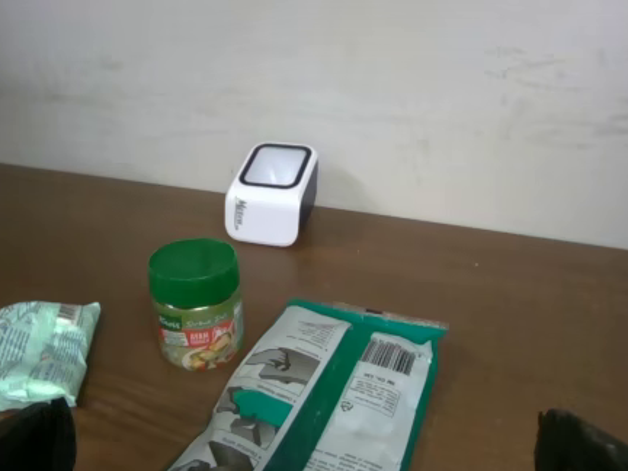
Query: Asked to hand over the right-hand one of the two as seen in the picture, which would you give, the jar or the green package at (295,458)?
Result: The green package
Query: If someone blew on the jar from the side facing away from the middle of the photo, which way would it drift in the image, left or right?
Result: Right
